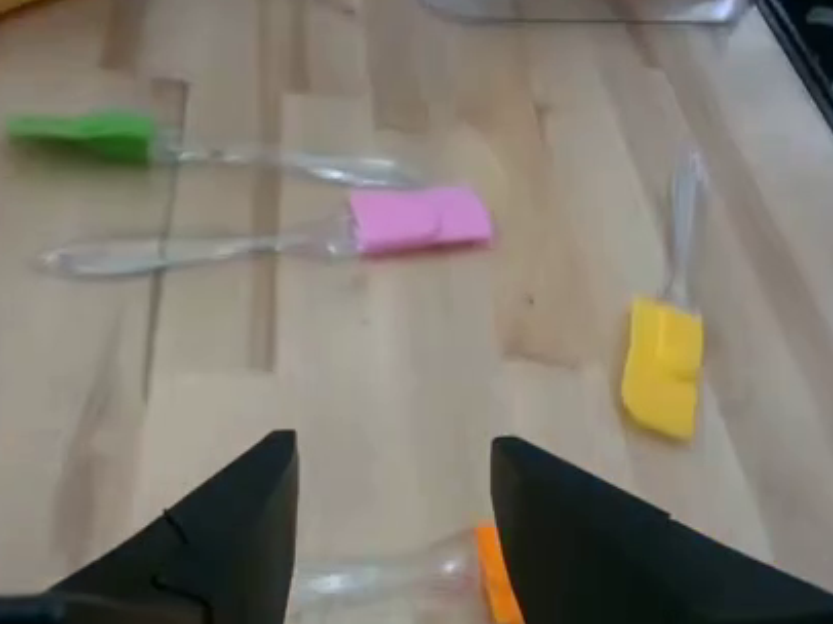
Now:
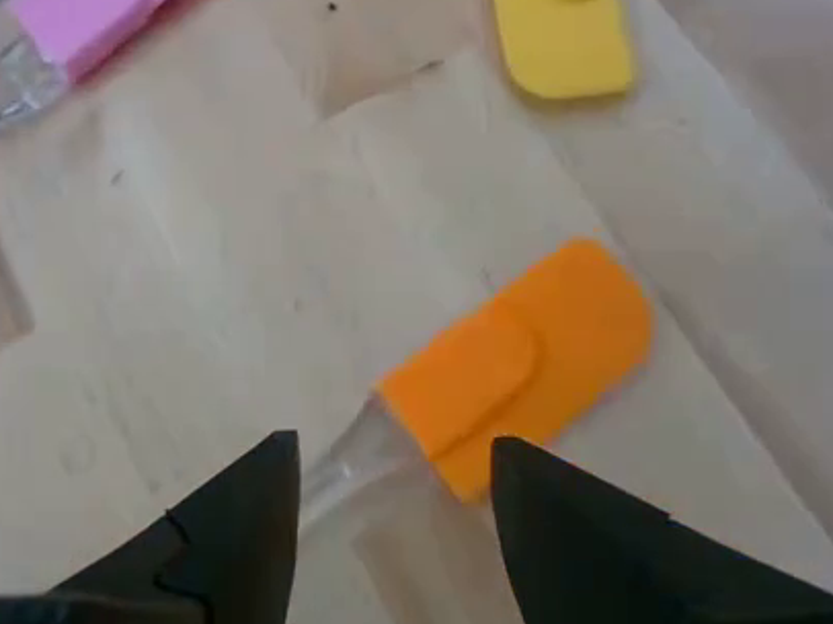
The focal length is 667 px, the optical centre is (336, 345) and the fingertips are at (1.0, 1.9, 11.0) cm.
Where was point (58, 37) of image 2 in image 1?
[371, 226]
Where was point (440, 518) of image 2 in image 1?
out of view
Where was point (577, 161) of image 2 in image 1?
[639, 469]
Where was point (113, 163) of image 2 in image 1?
[367, 312]
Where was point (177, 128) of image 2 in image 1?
[413, 313]
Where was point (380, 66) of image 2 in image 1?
[545, 348]
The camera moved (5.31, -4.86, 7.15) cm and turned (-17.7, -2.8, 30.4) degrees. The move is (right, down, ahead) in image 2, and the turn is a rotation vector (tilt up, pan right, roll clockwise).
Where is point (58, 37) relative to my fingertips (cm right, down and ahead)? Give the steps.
Same point in image 1: (371, 226)
Lens distortion: small
Corrected for the turn = (371, 226) rotated by (17.7, 2.8, -30.4) degrees = (278, -8)
Parallax in x = 278 − 58 = 220 px
Pixels from centre = 278 − 336 = -58 px
Depth = (focal length × move right − pixels from centre × move ahead) ÷ parallax = (667 × 5.31 − (-58) × 7.15) ÷ 220 = (3541.77 − (-414.7)) ÷ 220 = 3956.47 ÷ 220 = 18.0 cm
Right of the camera = (x − centre x) × depth ÷ focal length = (58 − 336) × 18.0 ÷ 667 = -7.5 cm
Down from the camera = (y − centre y) × depth ÷ focal length = (37 − 345) × 18.0 ÷ 667 = -8.3 cm
Offset = (right, down, depth) − fingertips = (-7.5, -8.3, 18.0) − (1.0, 1.9, 11.0) = (-8.5, -10.2, 7.0) cm
Would closing now pinch that exact spot? no
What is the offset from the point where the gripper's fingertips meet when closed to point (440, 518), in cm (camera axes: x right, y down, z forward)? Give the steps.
Same point in image 1: out of view, so can't triangulate
Depth ≈ 14.6 cm
Right of the camera = (x − centre x) × depth ÷ focal length = (440 − 336) × 14.6 ÷ 667 = 2.3 cm
Down from the camera = (y − centre y) × depth ÷ focal length = (518 − 345) × 14.6 ÷ 667 = 3.8 cm
Offset = (right, down, depth) − fingertips = (2.3, 3.8, 14.6) − (1.0, 1.9, 11.0) = (1.3, 1.9, 3.6) cm
Would closing now pinch that exact spot? no
